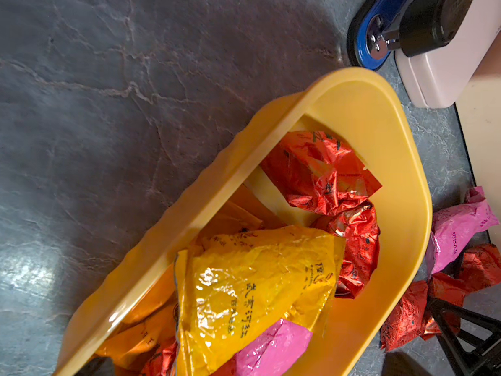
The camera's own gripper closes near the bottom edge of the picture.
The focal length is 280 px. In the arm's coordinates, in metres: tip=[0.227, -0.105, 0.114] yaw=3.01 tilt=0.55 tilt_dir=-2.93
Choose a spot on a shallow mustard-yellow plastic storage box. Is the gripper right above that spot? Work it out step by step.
Shallow mustard-yellow plastic storage box: at (364, 101)
Going straight down, the gripper lands at: (219, 323)
Gap right in the image ≈ 0.104 m
Gap up in the image ≈ 0.084 m
Image right, in the arm's axes = (cos(yaw), sin(yaw)) = (cos(3.01), sin(3.01)) = (-0.991, 0.131)
Image up, in the arm's axes = (-sin(yaw), cos(yaw)) = (-0.131, -0.991)
Move = gap right × image right + gap up × image up = 0.104 × (-0.991, 0.131) + 0.084 × (-0.131, -0.991) = (-0.114, -0.070) m
Goal = tip + move = (0.227, -0.105) + (-0.114, -0.070) = (0.113, -0.175) m
Distance to move = √((-0.114)² + (-0.070)²) = 0.134 m
Lined up (within 0.02 m)? 0.134 ≥ 0.02, so no
